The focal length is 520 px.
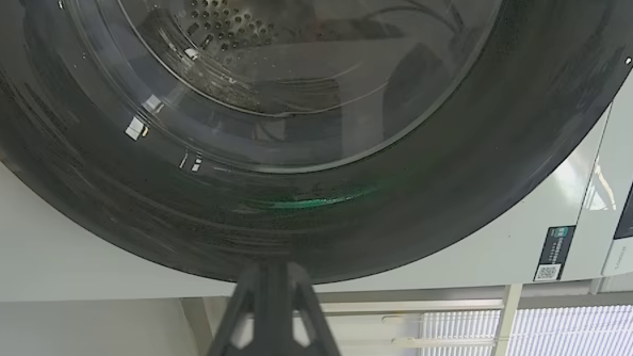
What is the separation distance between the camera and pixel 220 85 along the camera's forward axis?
0.41 metres

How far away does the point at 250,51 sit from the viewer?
1.337ft

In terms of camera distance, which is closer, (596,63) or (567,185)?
(596,63)

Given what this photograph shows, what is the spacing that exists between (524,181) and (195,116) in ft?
0.84

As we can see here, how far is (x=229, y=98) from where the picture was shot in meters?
0.42

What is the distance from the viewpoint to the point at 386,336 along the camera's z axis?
1752 millimetres

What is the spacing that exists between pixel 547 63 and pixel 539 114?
0.04m

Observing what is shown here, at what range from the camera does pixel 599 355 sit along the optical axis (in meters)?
1.64

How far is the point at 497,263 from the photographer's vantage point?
497mm

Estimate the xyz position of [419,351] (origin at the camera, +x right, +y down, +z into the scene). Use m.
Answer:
(0.349, 0.591, 1.779)

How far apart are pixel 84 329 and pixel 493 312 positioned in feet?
4.00

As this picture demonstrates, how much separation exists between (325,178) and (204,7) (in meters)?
0.16

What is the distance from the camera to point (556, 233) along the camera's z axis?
48.9 cm

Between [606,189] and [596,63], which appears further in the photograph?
[606,189]

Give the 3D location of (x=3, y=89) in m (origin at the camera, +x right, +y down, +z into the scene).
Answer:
(-0.218, -0.063, 0.344)

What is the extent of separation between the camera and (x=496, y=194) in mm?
393

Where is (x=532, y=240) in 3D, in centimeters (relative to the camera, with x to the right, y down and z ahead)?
(19.6, 5.7, 48.7)

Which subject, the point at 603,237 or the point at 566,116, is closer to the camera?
the point at 566,116

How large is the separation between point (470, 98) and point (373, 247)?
135mm

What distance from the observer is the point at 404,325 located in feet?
5.66
